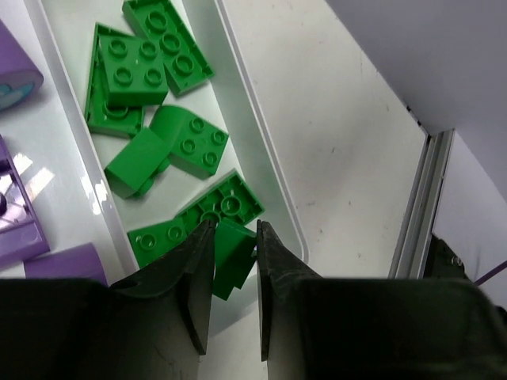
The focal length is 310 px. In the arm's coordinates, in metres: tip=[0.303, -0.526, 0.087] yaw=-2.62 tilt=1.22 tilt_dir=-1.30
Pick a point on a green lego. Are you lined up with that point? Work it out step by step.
Green lego: pixel (234, 265)
Going straight down, the gripper lands at: (236, 227)
Offset right in the image ≈ 0.002 m
Offset up in the image ≈ -0.017 m
Image right, in the arm's axes = (cos(yaw), sin(yaw)) = (cos(-2.62), sin(-2.62)) = (-0.867, -0.498)
Image up, in the arm's axes = (-sin(yaw), cos(yaw)) = (0.498, -0.867)
Move = offset right × image right + offset up × image up = 0.002 × (-0.867, -0.498) + (-0.017) × (0.498, -0.867) = (-0.010, 0.014) m
New position = tip + move = (0.303, -0.526) + (-0.010, 0.014) = (0.293, -0.512) m
Distance to move = √((-0.010)² + 0.014²) = 0.017 m
Lined up (within 0.02 m)? 0.017 < 0.02, so yes
